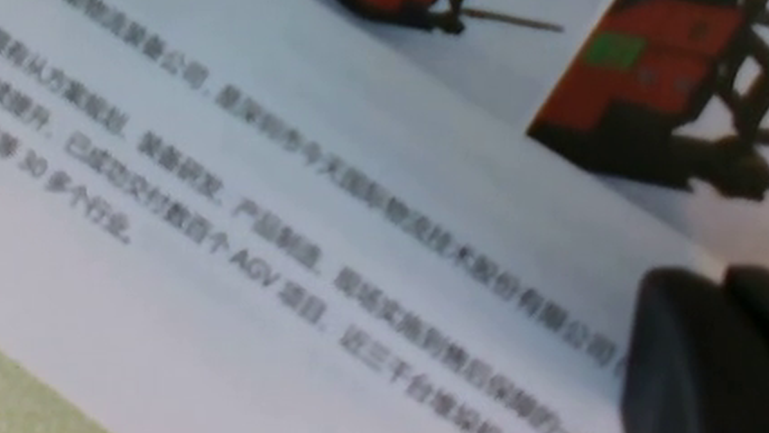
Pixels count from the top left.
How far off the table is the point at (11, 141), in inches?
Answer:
0.0 inches
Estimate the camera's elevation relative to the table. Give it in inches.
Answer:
5.4 inches
